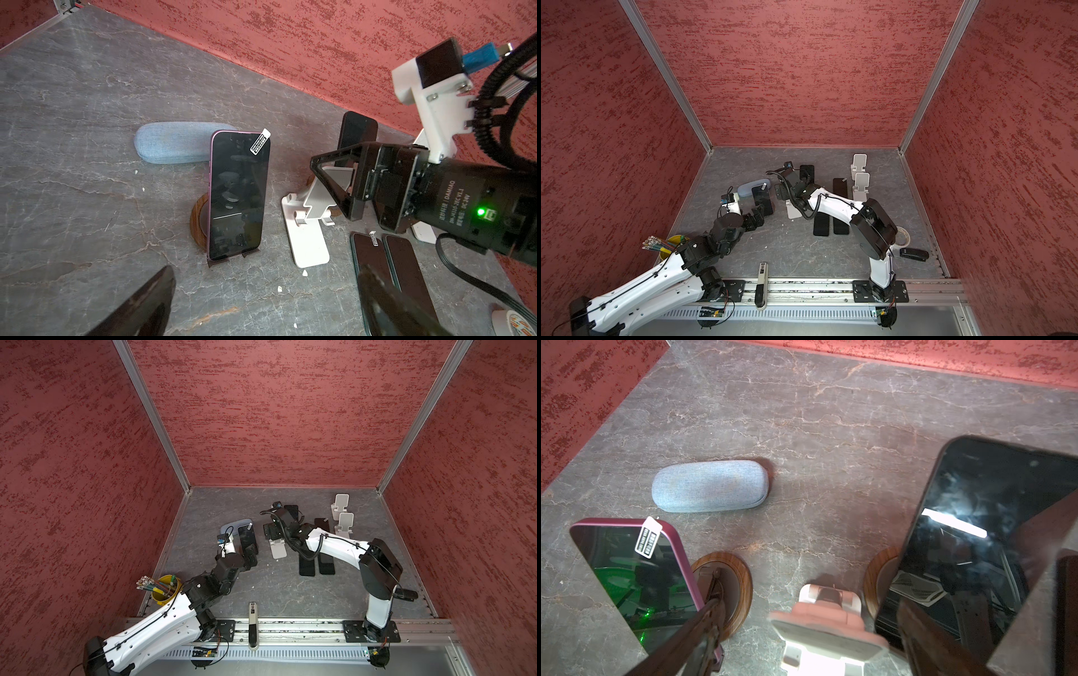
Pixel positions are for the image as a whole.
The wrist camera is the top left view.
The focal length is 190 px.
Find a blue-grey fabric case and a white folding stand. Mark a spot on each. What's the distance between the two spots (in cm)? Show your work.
Blue-grey fabric case: pixel (180, 143), depth: about 29.5 cm
White folding stand: pixel (308, 239), depth: about 31.6 cm
Gap across the image: about 25.2 cm
Depth gap = 31.6 - 29.5 = 2.1 cm
Straight-line distance = sqrt(gap across the image^2 + depth gap^2) = sqrt(25.2^2 + 2.1^2) = 25.3 cm
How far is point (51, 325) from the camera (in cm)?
17.7
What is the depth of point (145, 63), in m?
0.40
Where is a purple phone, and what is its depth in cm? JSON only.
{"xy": [238, 195], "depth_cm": 22.1}
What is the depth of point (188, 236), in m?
0.26
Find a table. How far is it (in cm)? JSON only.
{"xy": [87, 145], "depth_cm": 27.0}
